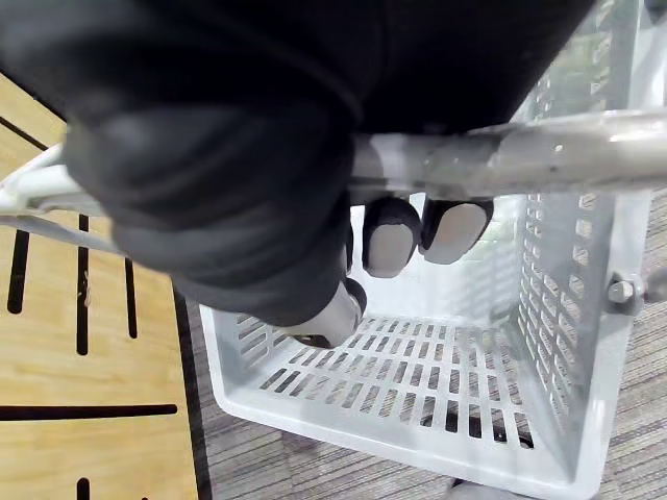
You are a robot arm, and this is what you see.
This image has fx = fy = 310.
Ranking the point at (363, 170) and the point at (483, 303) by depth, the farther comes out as the point at (483, 303).
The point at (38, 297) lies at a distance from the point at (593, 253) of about 62.8cm.
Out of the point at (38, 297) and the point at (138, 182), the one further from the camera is the point at (38, 297).
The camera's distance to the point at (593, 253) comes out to 15.6cm.
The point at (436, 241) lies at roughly 10.4cm from the camera.
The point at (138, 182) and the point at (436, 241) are 8.6cm apart.
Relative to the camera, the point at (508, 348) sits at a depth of 31.1cm.
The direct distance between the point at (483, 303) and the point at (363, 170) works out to 32.9cm.
